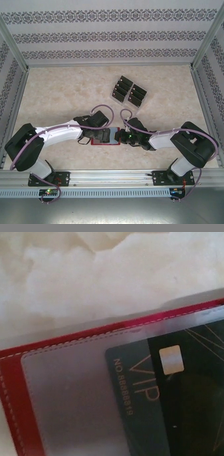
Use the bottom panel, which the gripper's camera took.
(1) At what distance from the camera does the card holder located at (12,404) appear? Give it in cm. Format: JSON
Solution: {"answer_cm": 10.8}
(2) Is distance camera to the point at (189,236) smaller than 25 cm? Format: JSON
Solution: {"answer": true}
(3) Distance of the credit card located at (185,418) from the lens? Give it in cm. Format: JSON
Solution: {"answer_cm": 11.2}
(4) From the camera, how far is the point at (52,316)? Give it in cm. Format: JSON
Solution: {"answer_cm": 11.5}
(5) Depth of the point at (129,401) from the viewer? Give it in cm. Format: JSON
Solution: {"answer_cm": 11.1}
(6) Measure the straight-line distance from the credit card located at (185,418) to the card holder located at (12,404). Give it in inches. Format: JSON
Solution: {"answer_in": 2.9}
